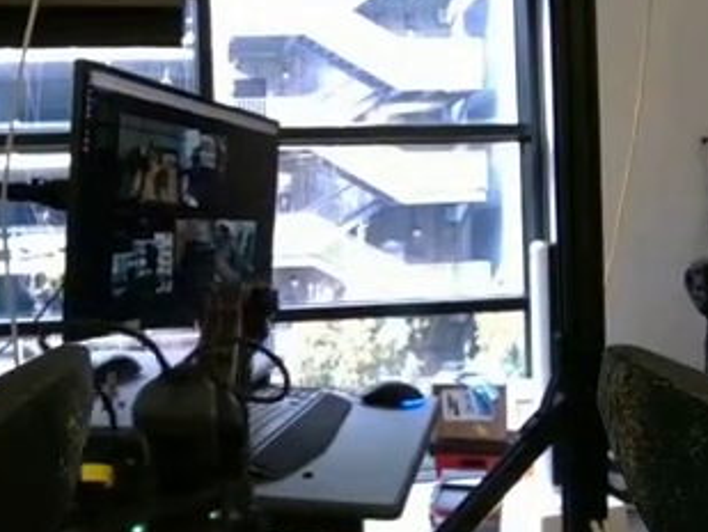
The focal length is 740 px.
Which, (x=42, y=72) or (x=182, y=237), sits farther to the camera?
(x=42, y=72)

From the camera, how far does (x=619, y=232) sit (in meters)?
3.660

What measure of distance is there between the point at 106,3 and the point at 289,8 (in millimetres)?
865

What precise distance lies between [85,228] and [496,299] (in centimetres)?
309.9

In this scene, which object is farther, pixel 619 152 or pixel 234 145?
pixel 619 152

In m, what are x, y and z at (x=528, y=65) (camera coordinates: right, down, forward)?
(0.858, -1.007, 3.796)

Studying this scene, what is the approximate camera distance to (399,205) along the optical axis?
12.241 ft

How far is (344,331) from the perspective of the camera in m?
3.685

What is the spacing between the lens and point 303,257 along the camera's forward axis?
3632mm

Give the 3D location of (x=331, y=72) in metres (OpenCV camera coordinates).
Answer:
(-0.121, -0.944, 3.594)

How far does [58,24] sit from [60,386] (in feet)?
11.807

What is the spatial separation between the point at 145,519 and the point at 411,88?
3.349 m

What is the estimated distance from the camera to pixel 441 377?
12.442ft

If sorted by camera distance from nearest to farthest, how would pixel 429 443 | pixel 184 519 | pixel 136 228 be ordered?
1. pixel 184 519
2. pixel 136 228
3. pixel 429 443

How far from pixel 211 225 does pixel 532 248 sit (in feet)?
9.173

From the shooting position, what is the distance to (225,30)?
346.6cm

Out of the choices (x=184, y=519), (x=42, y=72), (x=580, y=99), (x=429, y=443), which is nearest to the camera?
(x=184, y=519)

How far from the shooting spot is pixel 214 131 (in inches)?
49.49

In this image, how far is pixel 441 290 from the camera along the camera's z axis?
380.0cm

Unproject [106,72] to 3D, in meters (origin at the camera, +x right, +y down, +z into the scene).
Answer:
(-0.336, -0.262, 0.965)

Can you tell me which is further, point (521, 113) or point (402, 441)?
point (521, 113)

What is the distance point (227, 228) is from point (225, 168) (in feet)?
0.350

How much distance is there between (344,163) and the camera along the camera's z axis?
3653 millimetres
